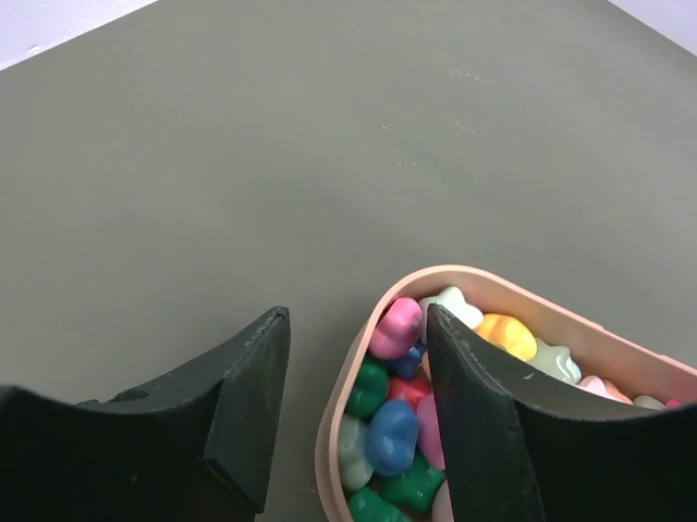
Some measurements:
Camera distance of the surface at column 208, row 255? Answer: approximately 180mm
The surface at column 404, row 151 to the surface at column 600, row 138, how far? Answer: approximately 146mm
Between the surface at column 222, row 230 and the surface at column 207, row 238, how far is it? Answer: approximately 8mm
What's the camera depth reading for the surface at column 600, row 138? Answer: approximately 281mm
What distance is there between the surface at column 208, row 255 and the surface at column 628, row 237? Answer: approximately 230mm
